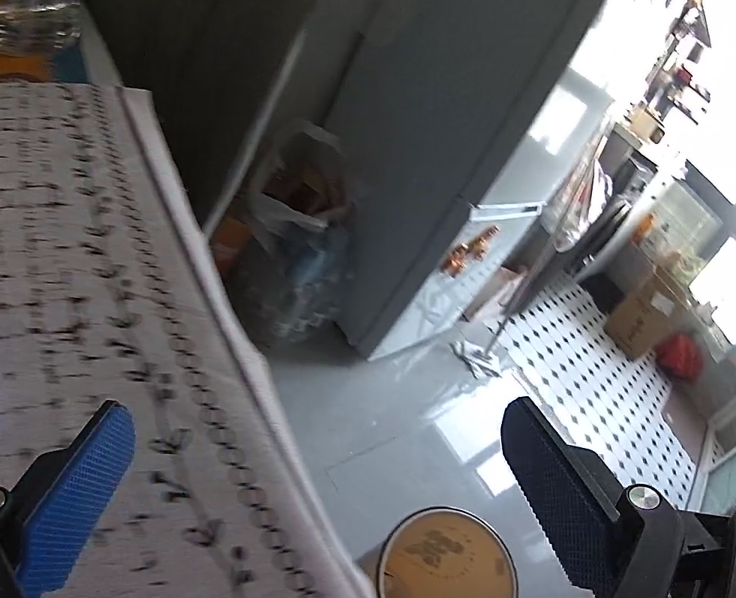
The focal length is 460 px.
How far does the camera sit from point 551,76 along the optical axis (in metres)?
0.809

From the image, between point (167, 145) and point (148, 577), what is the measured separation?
766 mm

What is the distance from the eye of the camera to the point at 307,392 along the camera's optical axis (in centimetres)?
119.2

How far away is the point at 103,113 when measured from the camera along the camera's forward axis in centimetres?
36.2

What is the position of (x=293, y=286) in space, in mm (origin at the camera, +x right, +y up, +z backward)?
(-182, 29, -1125)

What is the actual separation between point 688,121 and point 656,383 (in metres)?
1.608

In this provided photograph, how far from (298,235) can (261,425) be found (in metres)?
0.871

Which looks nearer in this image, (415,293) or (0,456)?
(0,456)

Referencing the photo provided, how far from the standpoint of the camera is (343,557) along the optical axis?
0.211 m

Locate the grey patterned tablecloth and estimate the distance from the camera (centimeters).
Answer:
[31,259], 22.5 centimeters

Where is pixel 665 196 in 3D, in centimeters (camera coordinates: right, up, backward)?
(198.3, 63.3, -252.5)

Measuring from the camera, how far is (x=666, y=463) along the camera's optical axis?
5.885ft

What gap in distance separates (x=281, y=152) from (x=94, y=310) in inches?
39.77

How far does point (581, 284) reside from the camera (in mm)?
2661

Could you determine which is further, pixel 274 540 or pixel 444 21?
pixel 444 21

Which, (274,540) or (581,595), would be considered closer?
(274,540)

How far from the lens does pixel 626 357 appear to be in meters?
2.320

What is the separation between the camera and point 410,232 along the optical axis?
114.0 cm
